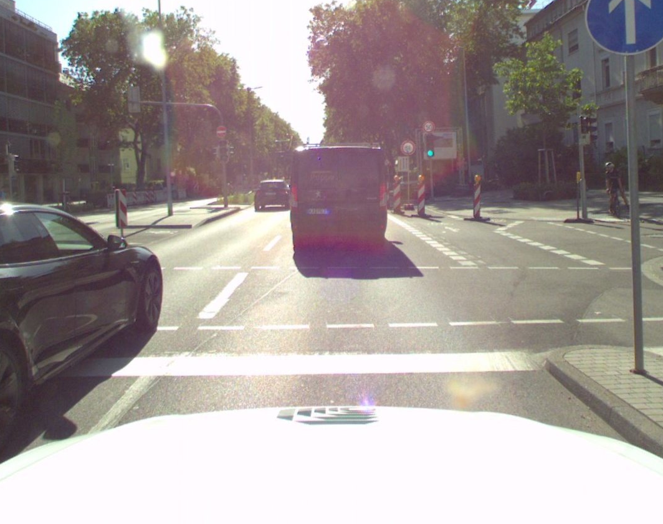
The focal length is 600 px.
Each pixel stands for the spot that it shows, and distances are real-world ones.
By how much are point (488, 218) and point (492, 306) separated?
1312cm

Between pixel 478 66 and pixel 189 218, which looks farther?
pixel 478 66

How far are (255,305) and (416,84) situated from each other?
40506 mm

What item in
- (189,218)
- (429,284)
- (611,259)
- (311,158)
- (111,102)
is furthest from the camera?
(111,102)

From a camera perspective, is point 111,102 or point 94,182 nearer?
point 111,102

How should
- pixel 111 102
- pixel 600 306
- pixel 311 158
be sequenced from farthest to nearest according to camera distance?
pixel 111 102, pixel 311 158, pixel 600 306

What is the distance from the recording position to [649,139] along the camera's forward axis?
104 feet

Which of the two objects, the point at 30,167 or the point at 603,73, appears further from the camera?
the point at 30,167

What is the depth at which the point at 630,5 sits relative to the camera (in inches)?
165

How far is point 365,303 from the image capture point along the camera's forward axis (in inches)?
300

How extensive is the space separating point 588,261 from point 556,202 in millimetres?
14731

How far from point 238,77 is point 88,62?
28601 mm

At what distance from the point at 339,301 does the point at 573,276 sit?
13.1 feet

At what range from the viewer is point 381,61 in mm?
46380

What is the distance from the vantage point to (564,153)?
36475mm

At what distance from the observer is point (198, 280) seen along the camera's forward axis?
9.44 metres

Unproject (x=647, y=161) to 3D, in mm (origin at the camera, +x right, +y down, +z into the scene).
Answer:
(15625, -4990, 29933)

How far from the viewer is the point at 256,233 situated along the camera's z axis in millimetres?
16623

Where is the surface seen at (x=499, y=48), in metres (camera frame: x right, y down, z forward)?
(13.51, -16.93, 47.17)

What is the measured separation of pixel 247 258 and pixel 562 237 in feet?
24.4

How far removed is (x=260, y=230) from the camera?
58.7 ft

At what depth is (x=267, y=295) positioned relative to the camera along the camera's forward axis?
8.20m

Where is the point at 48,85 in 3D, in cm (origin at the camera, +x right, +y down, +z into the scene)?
(-2765, -1695, 5663)
